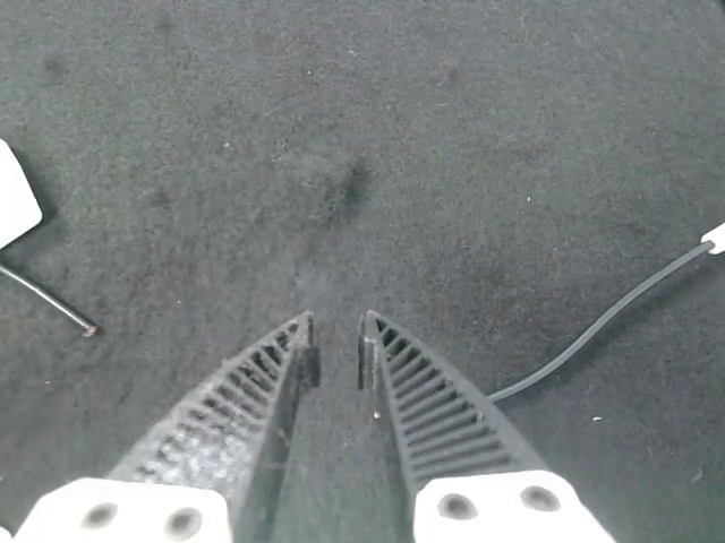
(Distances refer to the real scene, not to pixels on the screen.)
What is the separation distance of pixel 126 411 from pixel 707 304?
0.21 m

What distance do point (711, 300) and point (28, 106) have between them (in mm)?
288

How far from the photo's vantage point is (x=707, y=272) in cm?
18.0

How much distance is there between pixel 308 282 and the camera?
0.20 m

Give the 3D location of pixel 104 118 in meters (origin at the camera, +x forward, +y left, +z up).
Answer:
(0.226, 0.110, 0.064)

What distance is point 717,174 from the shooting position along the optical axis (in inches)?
7.39

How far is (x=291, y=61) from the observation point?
0.22 m

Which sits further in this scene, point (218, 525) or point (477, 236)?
point (477, 236)

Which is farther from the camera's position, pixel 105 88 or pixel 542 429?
pixel 105 88

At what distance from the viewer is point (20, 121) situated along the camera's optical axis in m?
0.23

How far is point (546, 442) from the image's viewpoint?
17.2 cm

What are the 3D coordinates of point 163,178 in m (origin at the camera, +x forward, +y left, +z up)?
(0.215, 0.080, 0.036)

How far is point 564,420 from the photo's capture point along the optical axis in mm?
173

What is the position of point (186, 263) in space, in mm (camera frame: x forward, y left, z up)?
(204, 67, 1)

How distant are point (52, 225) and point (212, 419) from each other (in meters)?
0.16

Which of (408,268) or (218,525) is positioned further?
(408,268)

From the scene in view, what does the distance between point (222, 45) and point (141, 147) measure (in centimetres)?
5.8

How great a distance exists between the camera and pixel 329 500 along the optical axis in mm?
176

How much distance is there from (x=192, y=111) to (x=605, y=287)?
0.18 meters

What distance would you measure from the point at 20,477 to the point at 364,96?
19.8 centimetres

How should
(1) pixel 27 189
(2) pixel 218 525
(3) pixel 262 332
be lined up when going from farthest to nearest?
(1) pixel 27 189 > (3) pixel 262 332 > (2) pixel 218 525

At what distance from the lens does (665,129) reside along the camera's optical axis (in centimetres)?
19.4

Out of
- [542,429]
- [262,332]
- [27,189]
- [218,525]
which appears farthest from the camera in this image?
[27,189]
